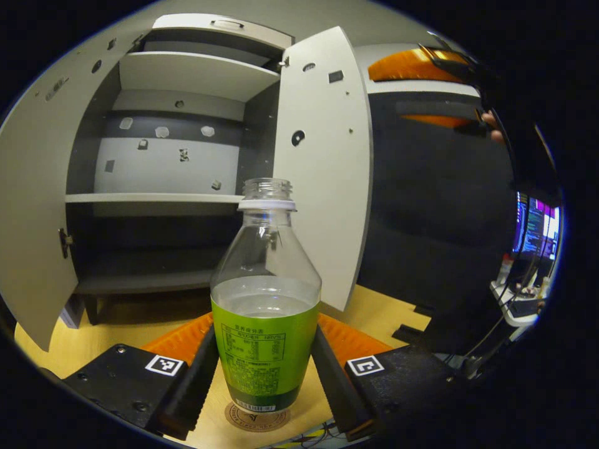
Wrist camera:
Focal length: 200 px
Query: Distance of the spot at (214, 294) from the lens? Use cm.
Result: 9.3 cm
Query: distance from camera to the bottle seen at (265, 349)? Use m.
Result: 0.083 m
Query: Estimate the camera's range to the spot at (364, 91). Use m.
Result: 0.259 m
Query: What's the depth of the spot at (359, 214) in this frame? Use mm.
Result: 296 mm
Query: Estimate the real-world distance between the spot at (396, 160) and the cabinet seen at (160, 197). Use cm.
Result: 114.0 cm
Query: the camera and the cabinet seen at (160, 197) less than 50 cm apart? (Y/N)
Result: Y
